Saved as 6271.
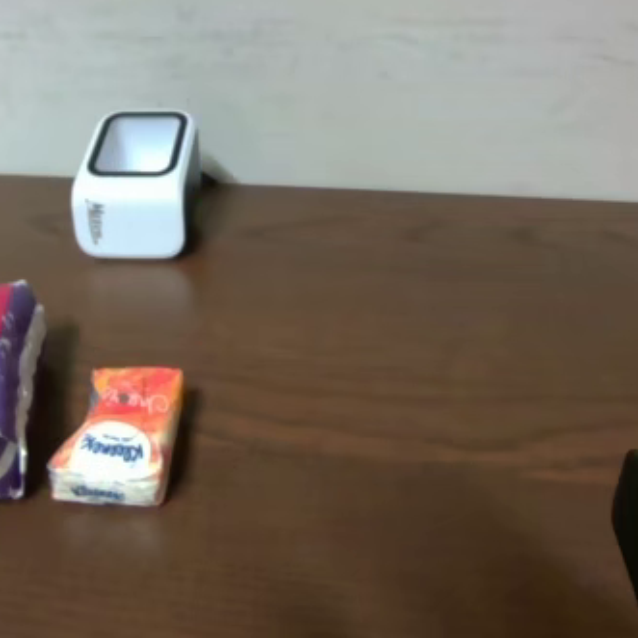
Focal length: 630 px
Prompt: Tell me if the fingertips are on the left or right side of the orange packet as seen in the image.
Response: right

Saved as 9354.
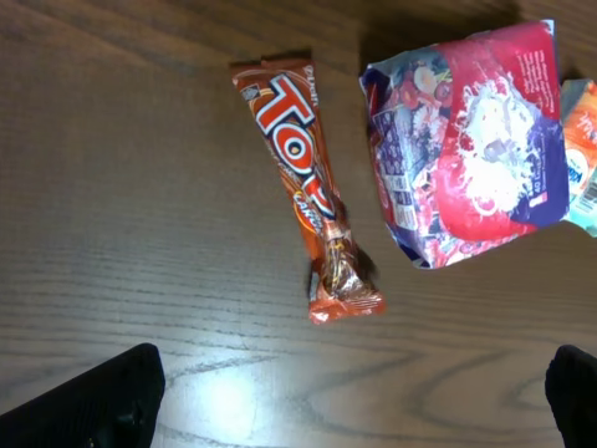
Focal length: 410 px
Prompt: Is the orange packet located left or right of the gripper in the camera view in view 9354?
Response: right

